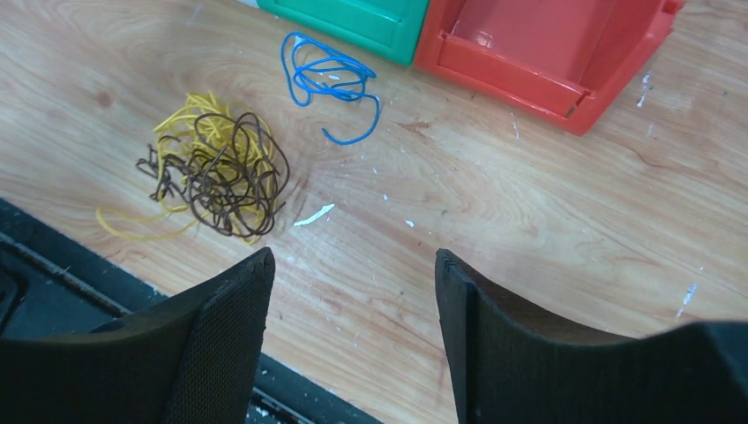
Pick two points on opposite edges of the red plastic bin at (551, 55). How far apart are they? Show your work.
True span ~ 12.5 cm
Edge pixels: (417, 67), (640, 67)
Span in the image = 640 - 417 = 223 px
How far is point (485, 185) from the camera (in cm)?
27.2
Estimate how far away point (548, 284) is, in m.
0.26
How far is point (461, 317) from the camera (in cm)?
10.6
